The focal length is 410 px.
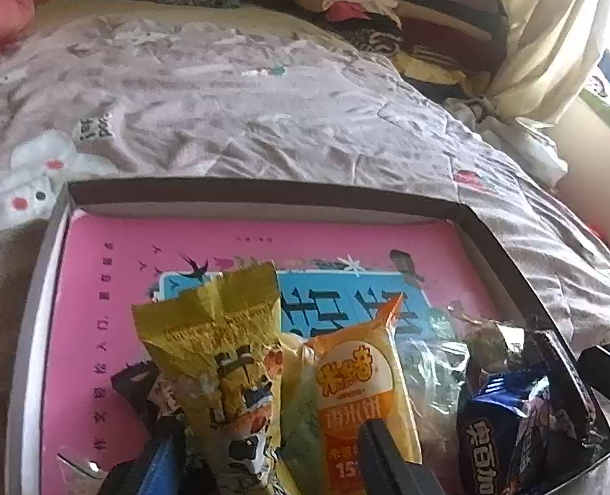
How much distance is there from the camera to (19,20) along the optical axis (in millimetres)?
612

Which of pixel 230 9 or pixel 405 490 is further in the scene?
pixel 230 9

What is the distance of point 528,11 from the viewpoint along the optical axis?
1403 mm

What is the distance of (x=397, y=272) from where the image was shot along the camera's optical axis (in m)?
0.280

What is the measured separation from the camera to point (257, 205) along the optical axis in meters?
0.280

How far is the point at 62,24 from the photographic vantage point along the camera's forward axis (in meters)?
0.681

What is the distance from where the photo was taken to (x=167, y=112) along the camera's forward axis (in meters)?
0.414

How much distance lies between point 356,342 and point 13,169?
0.923 feet

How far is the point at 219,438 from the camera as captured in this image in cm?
10.0

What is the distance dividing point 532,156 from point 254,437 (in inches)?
58.32

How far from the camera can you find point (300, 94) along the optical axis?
0.594 metres

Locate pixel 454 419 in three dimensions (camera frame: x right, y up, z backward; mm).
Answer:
(66, -72, -161)

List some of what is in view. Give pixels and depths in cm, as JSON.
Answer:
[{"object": "orange packet", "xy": [355, 391], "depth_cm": 14.3}, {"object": "yellow snack packet", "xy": [231, 391], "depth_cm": 10.1}, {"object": "shallow grey tray", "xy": [257, 193], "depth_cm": 27.7}, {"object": "blue packet", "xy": [500, 438], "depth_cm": 15.0}]

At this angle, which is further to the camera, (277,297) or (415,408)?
(415,408)

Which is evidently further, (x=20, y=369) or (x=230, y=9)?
(x=230, y=9)

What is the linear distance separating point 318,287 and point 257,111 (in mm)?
313

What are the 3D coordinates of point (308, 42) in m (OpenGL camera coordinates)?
(0.015, 0.479, -0.882)

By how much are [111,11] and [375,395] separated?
1.484 m
